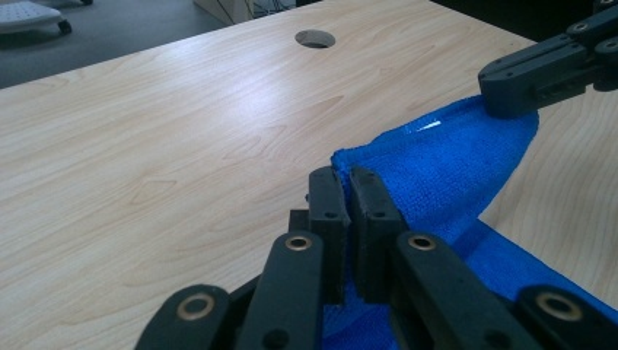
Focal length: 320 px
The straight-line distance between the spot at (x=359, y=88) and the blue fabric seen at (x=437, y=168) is 21.6 centimeters.
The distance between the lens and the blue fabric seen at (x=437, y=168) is 11.9 centimeters.
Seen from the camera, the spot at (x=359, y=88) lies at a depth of 31.8 centimeters.
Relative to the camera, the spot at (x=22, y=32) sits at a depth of 143.3 centimeters.
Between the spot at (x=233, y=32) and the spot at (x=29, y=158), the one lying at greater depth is the spot at (x=233, y=32).
